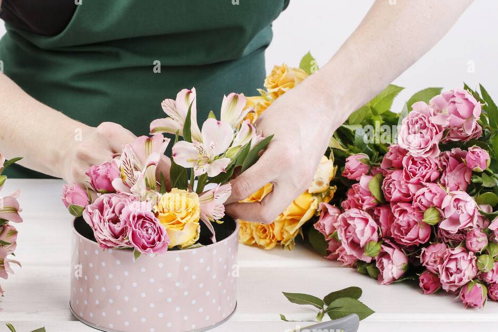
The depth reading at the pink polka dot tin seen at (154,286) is 88.5 cm.
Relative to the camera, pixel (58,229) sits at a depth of 113.4 cm.
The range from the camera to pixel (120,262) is 88.1 cm.
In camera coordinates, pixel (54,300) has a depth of 97.7 cm.
